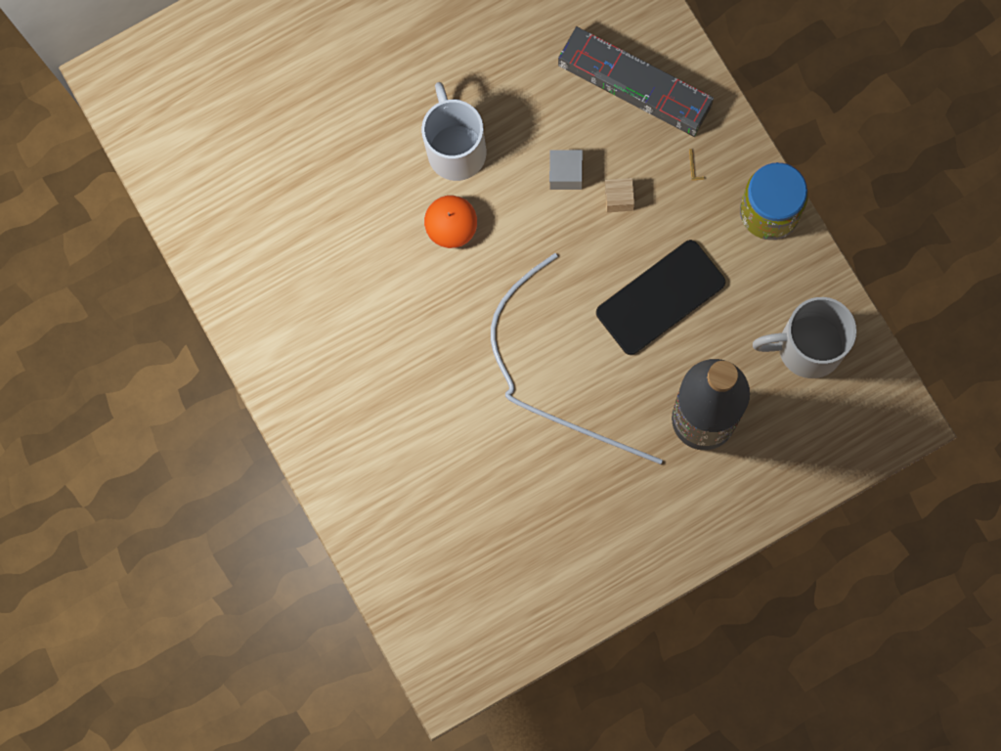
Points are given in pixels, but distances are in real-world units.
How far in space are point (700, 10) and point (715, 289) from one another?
3.220ft

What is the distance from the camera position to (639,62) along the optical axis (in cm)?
237.7

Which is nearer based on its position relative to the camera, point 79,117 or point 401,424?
point 401,424

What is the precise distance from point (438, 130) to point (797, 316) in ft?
1.597

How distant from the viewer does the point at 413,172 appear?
2.399 m

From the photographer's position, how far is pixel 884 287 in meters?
3.111

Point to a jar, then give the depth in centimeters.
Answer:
(773,200), 227.7 centimeters

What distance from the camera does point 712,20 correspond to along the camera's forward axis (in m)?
3.197

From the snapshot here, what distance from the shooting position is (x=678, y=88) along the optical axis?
2.370 m

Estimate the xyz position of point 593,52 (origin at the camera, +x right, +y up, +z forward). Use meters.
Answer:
(0.113, 0.390, 2.381)

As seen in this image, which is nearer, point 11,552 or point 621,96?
point 621,96

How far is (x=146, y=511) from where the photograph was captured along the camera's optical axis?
309.2 cm

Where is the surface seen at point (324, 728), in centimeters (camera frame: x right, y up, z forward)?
(-27.0, -54.0, 302.5)

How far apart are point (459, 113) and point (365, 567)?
55.0cm

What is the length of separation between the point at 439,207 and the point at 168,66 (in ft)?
1.300

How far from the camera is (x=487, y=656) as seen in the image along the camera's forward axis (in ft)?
7.533

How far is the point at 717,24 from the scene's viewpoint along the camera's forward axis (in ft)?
10.483

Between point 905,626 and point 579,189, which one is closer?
point 579,189
